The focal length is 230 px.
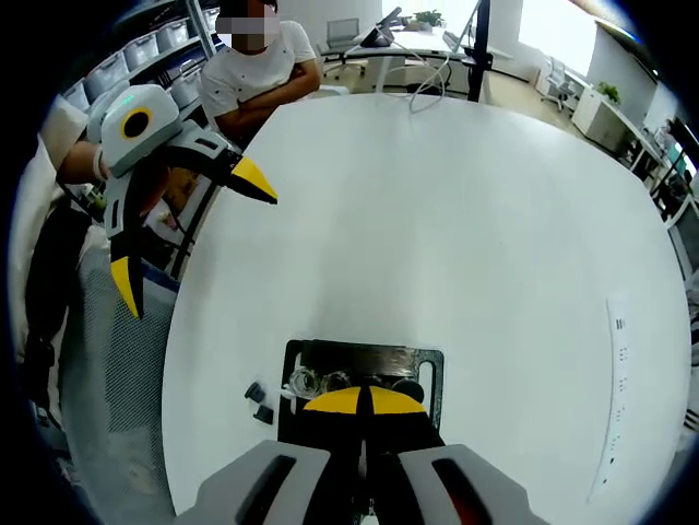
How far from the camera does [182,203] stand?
115.3 centimetres

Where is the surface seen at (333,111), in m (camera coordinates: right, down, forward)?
(-0.051, -0.323, 0.367)

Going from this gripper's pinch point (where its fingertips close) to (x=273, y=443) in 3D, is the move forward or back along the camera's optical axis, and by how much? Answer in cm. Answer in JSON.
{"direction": "back", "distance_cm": 7.0}

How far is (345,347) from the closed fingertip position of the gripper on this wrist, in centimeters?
3.4

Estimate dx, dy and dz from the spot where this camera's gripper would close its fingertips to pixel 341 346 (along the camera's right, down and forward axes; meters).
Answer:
(-0.017, -0.013, 0.030)

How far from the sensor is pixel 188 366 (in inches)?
7.64

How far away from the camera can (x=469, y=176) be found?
258 mm

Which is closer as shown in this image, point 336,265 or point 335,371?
point 335,371

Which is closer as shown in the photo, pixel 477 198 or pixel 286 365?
pixel 286 365

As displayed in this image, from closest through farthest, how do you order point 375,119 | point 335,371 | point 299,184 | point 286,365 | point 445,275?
point 335,371, point 286,365, point 445,275, point 299,184, point 375,119

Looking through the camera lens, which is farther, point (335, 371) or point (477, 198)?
point (477, 198)

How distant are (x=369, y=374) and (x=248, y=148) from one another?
0.425m

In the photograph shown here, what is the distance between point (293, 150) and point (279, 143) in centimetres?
4.7

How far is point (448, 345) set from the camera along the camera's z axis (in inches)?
7.13

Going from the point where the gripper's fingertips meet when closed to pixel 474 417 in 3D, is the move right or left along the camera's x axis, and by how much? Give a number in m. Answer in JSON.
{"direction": "right", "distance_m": 0.093}

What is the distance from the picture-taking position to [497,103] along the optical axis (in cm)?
158.6

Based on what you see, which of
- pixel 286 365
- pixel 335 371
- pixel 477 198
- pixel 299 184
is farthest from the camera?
pixel 299 184

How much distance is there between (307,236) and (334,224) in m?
0.032

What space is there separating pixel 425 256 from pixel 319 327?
0.394ft

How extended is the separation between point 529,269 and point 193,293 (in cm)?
38.7

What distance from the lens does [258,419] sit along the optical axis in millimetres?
160

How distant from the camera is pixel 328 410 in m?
0.081

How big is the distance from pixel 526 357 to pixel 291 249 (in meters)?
0.262

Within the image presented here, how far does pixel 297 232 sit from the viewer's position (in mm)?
247

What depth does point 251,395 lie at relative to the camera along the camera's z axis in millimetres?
169

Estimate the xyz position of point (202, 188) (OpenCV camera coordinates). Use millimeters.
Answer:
(-1106, -616, 1271)

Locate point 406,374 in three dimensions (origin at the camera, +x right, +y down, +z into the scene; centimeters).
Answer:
(3.0, 6.3, 13.7)
